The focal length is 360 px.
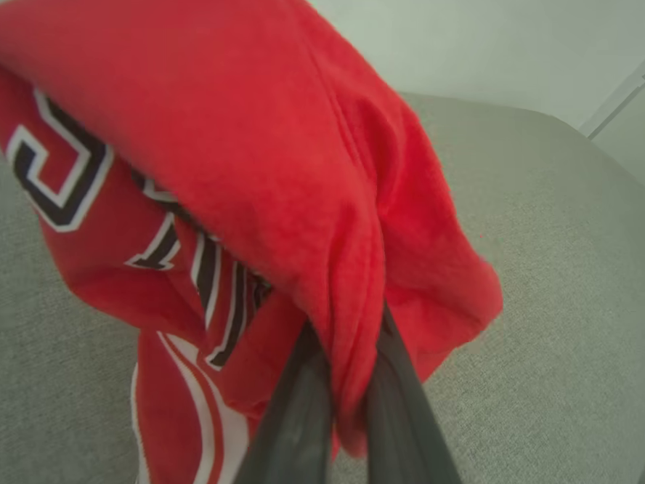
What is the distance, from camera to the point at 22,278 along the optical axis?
17.0 cm

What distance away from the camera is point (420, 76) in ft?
1.775

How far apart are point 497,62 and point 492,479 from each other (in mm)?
618

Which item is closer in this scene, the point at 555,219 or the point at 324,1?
the point at 555,219

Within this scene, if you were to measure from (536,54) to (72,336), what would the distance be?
72.1 centimetres

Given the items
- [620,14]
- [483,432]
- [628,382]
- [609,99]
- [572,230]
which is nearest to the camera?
[483,432]

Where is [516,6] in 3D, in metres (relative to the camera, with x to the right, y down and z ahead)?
(0.277, -0.338, 0.502)

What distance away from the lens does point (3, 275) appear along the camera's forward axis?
17.0 centimetres

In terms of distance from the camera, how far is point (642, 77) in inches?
28.05

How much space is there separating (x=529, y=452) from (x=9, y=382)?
239mm

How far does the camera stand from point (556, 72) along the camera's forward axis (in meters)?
0.624

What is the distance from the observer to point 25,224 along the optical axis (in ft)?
0.607

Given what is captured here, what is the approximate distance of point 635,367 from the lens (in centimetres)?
23.3

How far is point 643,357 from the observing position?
24.2cm

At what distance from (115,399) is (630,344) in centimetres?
33.8

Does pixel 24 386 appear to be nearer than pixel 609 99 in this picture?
Yes

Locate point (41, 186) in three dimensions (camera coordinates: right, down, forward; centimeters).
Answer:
(-6.6, -1.3, 9.1)

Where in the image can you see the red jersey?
[226, 163]
